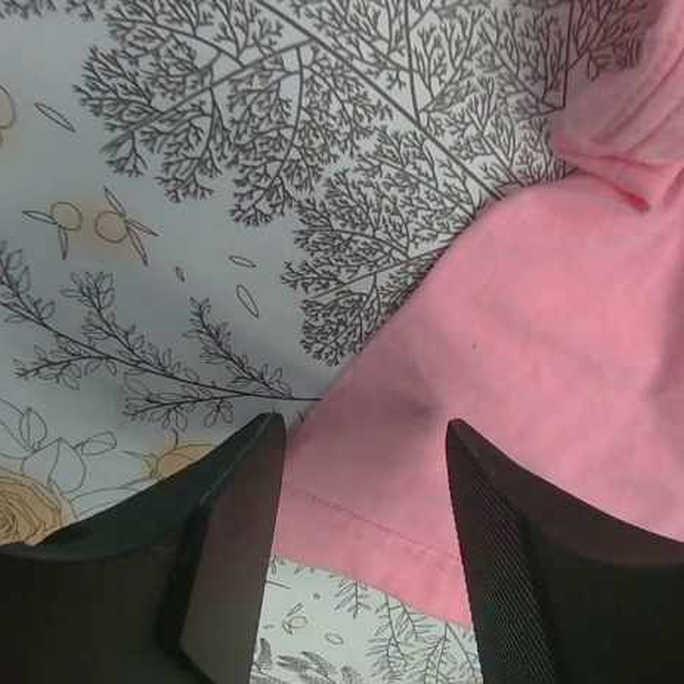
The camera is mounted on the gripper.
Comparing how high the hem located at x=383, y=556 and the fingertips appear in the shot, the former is lower.
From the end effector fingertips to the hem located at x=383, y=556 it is 5.5 centimeters.
